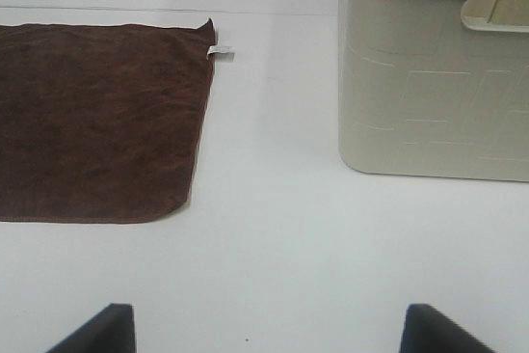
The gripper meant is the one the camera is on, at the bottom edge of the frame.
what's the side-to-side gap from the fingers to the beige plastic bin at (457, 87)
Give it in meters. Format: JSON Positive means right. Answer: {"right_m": 0.136}
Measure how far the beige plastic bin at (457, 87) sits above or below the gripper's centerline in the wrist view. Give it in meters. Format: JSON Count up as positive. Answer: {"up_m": 0.035}
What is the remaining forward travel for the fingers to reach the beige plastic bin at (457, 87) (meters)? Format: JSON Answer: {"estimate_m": 0.243}
